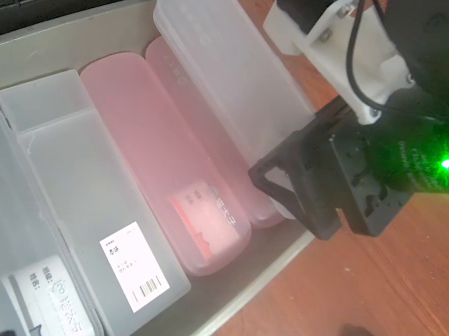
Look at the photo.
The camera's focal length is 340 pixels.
For the barcode label at column 128, row 254 to be kept by the crop, which half of the frame should be trimmed off, right or left? Format: JSON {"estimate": "right"}
If you stood in front of the camera looking at it, would the barcode label at column 128, row 254 be on your left? Format: JSON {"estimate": "no"}
